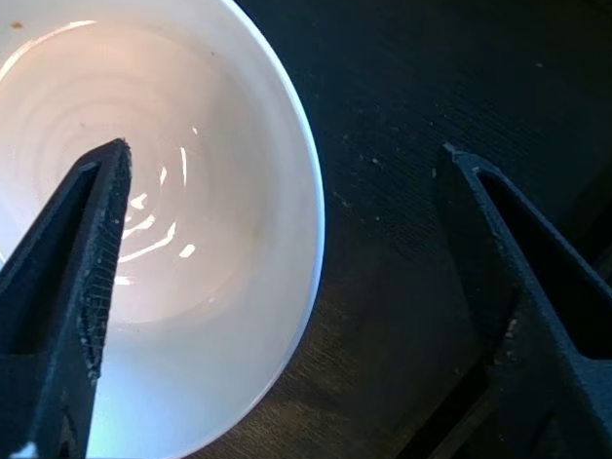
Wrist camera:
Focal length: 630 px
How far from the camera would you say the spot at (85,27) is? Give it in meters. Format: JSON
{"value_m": 0.159}
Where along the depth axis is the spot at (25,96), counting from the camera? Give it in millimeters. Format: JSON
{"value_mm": 166}
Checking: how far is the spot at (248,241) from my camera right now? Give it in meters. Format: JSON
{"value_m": 0.169}
